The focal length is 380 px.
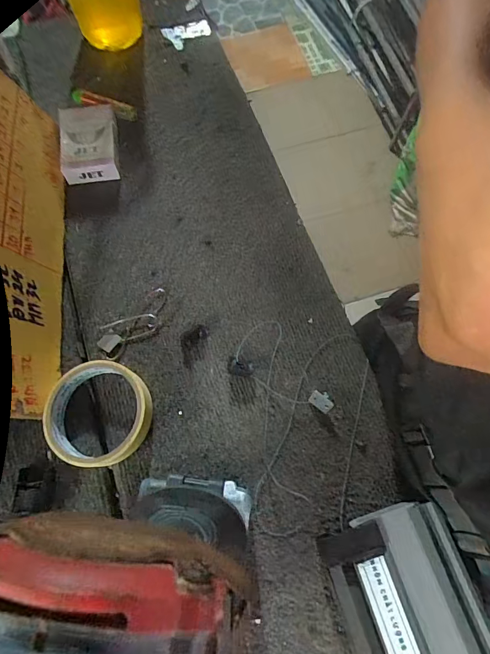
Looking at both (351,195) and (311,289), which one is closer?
(311,289)

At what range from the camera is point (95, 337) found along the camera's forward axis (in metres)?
0.373

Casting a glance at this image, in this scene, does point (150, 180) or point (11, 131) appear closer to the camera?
point (11, 131)

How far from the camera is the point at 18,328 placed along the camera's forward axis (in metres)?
0.350

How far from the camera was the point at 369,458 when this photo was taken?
342 mm

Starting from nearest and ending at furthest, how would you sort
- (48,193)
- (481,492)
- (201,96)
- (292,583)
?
1. (481,492)
2. (292,583)
3. (48,193)
4. (201,96)

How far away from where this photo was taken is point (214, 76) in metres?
0.466

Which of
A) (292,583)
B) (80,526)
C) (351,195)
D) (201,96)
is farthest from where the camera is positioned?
(351,195)

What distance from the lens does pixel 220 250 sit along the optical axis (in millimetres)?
409

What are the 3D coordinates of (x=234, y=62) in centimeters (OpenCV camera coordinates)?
(-4.9, -120.1, 175.0)

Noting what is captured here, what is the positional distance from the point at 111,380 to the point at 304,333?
0.626 ft

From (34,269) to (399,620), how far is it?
1.377ft

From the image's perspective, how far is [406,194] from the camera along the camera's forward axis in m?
1.550

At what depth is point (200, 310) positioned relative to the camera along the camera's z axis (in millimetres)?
386

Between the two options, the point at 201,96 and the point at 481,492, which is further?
the point at 201,96

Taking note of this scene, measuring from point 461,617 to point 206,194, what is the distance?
438 mm

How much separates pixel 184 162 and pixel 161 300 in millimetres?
172

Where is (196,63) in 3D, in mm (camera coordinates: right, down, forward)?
(-60, -325, 476)

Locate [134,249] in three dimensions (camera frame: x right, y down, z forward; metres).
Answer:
(-0.116, -0.081, 0.404)

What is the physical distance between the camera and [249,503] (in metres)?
0.249

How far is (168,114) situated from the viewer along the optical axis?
0.458 meters

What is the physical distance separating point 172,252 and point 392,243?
147.4 centimetres

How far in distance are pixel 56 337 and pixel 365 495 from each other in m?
0.315
